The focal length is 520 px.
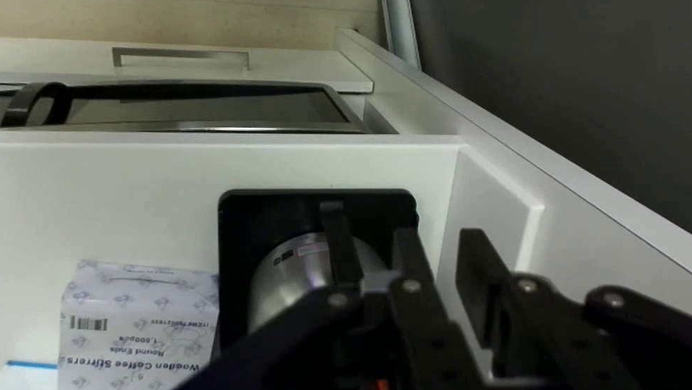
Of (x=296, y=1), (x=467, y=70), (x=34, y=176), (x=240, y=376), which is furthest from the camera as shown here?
(x=296, y=1)

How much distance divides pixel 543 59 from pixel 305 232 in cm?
51.8

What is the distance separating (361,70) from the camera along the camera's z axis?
1074mm

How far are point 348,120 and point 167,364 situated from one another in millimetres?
383

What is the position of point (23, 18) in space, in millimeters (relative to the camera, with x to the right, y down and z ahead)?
(-758, -414, 1226)

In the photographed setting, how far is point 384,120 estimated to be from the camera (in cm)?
84.9

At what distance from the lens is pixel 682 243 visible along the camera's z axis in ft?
1.091

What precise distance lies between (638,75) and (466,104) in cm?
21.8

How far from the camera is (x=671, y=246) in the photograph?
12.91 inches

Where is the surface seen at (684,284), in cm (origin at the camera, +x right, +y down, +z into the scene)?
(20.0, 5.3, 30.4)

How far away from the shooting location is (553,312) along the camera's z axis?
0.115 m

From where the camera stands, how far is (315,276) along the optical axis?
0.506m

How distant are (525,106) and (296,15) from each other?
2.345 feet

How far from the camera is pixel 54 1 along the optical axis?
4.022 ft

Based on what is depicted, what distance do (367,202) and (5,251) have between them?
37.4 cm

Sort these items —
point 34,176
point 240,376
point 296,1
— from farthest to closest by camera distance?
point 296,1 → point 34,176 → point 240,376

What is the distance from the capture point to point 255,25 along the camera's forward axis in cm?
134.1

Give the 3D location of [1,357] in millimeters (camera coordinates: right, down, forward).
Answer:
(-384, 181, 573)

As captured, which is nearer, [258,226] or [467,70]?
[258,226]

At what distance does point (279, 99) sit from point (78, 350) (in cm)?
48.2

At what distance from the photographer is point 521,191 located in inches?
18.42

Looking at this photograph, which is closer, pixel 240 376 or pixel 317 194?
pixel 240 376

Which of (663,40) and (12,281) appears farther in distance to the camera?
(663,40)
